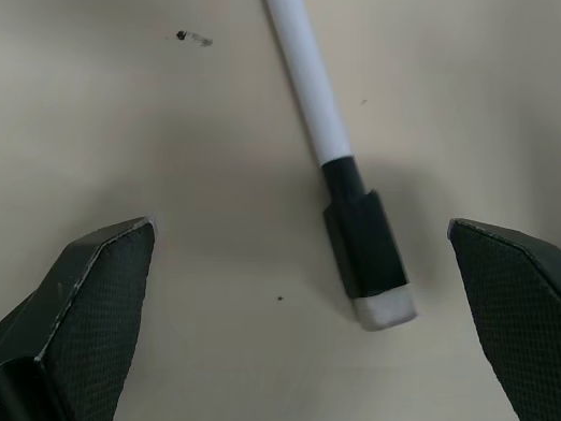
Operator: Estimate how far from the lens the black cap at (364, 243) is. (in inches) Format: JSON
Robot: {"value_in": 4.0}
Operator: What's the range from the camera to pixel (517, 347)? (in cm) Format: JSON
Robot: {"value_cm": 7.6}
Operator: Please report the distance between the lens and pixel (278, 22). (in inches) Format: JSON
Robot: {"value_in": 4.3}
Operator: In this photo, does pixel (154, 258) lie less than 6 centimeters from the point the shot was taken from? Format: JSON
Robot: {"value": false}
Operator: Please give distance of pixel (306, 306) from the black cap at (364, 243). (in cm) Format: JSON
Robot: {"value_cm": 2.2}
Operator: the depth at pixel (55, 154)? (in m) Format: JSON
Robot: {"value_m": 0.100}
